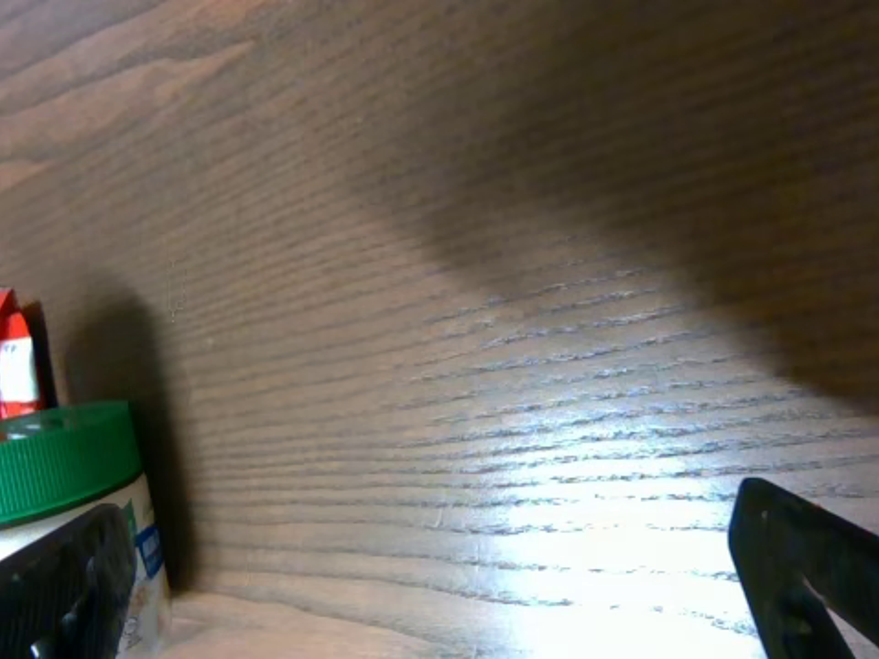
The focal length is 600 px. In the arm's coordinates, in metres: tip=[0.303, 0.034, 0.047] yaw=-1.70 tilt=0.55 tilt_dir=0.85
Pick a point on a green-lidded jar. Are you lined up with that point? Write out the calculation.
Green-lidded jar: at (19, 476)
Where the gripper would land: (526, 438)
Gap right in the image ~ -0.134 m
Gap up in the image ~ -0.018 m
Image right, in the arm's axes = (cos(yaw), sin(yaw)) = (cos(-1.70), sin(-1.70)) = (-0.129, -0.992)
Image up, in the arm's axes = (-sin(yaw), cos(yaw)) = (0.992, -0.129)
Move = gap right * image right + gap up * image up = -0.134 * (-0.129, -0.992) + (-0.018) * (0.992, -0.129) = (-0.001, 0.135) m
New position = tip + move = (0.303, 0.034) + (-0.001, 0.135) = (0.302, 0.169) m
Length of the move = sqrt((-0.001)**2 + 0.135**2) = 0.135 m
Lined up (within 0.02 m)? 0.135 >= 0.02, so no
